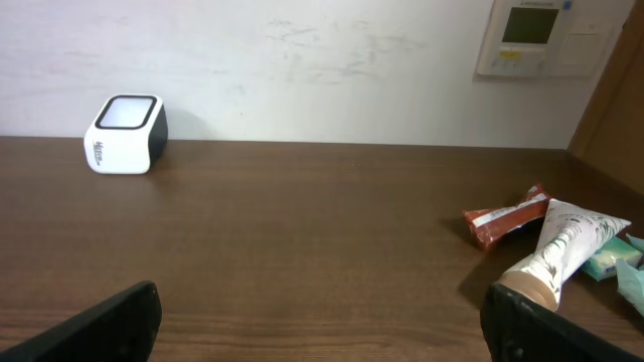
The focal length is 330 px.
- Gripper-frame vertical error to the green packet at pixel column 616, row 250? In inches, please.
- Down 5.4 in
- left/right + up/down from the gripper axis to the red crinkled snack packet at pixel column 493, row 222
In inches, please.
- Right 7.9 in; down 5.1 in
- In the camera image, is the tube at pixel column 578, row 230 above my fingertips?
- Yes
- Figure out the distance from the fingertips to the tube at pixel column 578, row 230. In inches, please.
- Approx. 13.6 in
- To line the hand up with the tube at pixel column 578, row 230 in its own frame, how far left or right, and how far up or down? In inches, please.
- Right 10.2 in; down 4.3 in
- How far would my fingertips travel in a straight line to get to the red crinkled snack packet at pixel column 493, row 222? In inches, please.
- Approx. 13.6 in
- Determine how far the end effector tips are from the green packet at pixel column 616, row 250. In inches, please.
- Approx. 15.6 in
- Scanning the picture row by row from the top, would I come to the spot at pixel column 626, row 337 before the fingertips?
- No
